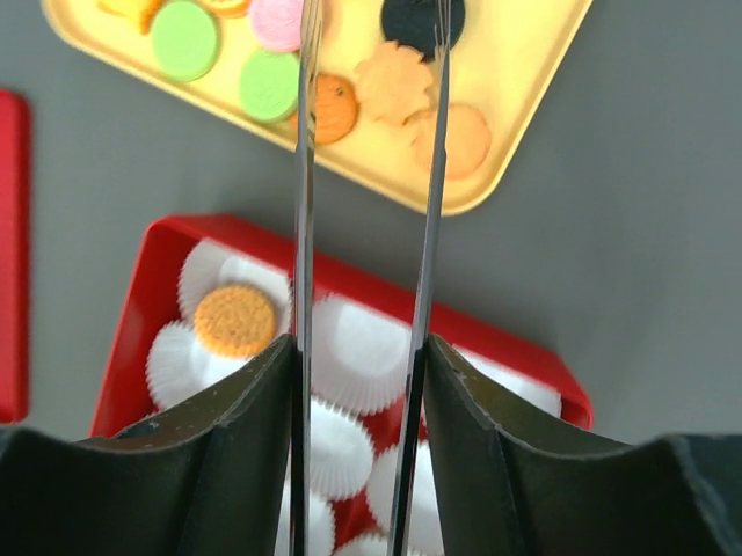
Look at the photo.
1.3 inches: is the pale orange cookie @ x=235, y=317 wider than that? Yep
Depth to the yellow tray @ x=508, y=52, please. I need it in inches. Number only. 9.8
How much distance lies between the yellow tray @ x=508, y=52 and the pale orange cookie @ x=235, y=317, point to point? I need it in inches. Number only. 8.6
